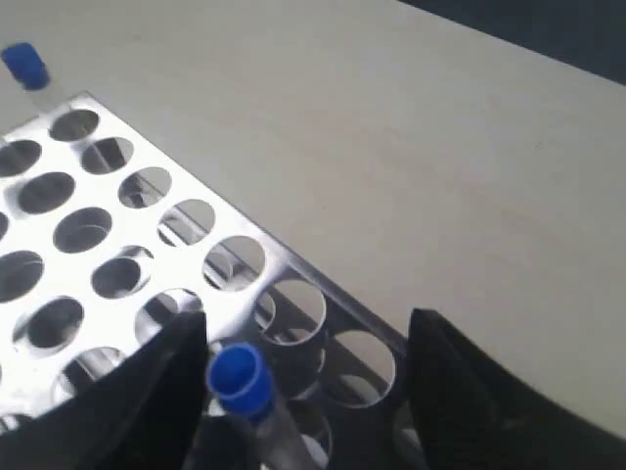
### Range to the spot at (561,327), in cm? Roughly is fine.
23cm

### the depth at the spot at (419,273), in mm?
255mm

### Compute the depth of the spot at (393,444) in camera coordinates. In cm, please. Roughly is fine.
12cm

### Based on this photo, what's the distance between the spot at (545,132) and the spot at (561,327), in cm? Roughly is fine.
15cm

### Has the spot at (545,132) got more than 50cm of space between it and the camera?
nope

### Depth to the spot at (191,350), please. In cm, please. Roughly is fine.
10cm

